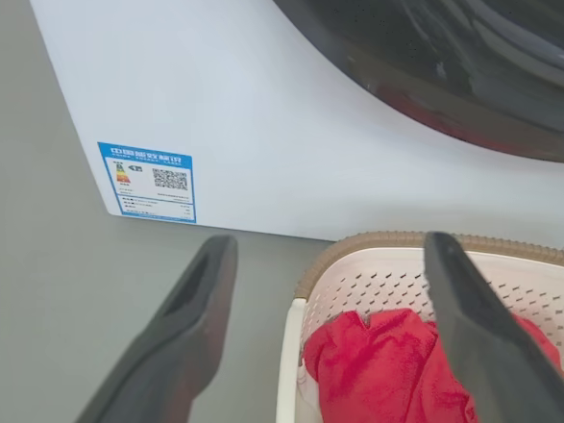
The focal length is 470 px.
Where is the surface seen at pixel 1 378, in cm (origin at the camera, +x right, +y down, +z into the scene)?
(-23.4, 13.9, 42.5)

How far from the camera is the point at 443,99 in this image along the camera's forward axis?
9.87 inches

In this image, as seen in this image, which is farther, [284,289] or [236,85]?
[284,289]

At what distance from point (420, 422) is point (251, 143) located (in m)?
0.270

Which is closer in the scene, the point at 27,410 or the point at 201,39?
the point at 201,39

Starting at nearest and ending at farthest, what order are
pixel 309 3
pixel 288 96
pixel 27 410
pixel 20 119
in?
pixel 309 3
pixel 288 96
pixel 27 410
pixel 20 119

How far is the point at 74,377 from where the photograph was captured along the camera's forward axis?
430mm

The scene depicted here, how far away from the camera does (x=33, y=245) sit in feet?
1.574

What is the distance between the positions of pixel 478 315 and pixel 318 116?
0.817 feet

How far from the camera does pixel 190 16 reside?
0.827 ft

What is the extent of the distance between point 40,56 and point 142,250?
0.959ft

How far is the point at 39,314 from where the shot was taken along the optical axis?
45.1cm

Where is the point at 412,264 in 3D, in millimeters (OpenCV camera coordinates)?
(106, 43, 376)

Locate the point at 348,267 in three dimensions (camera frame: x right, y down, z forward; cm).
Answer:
(5.2, 4.3, 36.7)

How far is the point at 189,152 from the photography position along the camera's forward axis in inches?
14.53

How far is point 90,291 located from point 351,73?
0.341 m

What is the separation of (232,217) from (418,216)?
0.175m

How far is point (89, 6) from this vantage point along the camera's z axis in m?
0.257

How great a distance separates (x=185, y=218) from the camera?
0.467 m

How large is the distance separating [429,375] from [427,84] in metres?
0.267

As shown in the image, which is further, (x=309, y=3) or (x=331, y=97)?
(x=331, y=97)

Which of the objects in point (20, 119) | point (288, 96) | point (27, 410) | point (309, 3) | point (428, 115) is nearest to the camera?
point (309, 3)

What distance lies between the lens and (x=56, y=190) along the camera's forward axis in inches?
19.99
